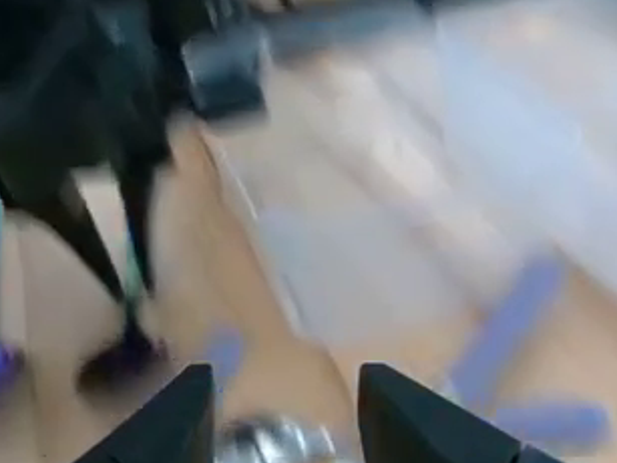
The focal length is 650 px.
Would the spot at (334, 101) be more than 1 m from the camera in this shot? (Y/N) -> N
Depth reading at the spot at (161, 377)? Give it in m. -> about 0.303 m
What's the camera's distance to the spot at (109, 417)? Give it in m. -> about 0.285 m
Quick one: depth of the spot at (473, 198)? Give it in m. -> about 0.395 m
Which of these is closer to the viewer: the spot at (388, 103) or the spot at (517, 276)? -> the spot at (517, 276)
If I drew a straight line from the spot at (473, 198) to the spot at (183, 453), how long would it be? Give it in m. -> about 0.346 m
